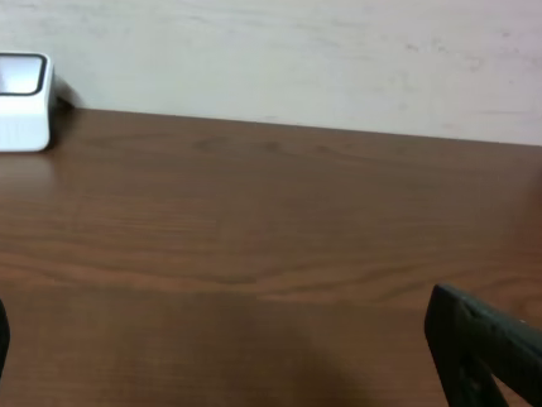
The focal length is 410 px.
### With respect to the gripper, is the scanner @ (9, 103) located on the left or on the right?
left

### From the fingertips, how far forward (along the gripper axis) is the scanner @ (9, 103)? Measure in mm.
372

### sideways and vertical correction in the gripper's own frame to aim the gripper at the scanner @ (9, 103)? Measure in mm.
228 to the left / 41 down

